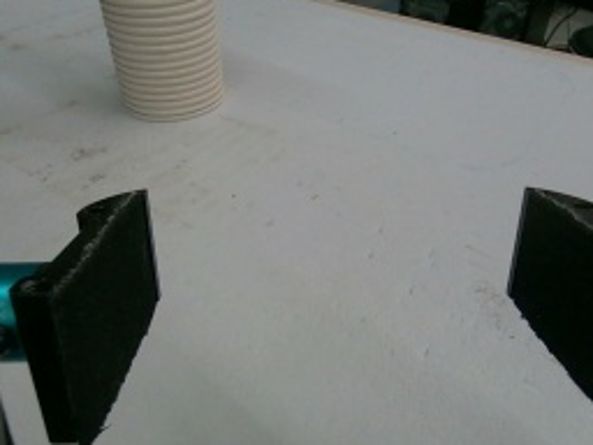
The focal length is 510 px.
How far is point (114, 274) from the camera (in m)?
0.093
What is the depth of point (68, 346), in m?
0.074
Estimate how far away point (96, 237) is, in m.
0.088
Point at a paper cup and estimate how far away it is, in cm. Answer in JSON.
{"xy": [156, 1], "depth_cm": 29.4}
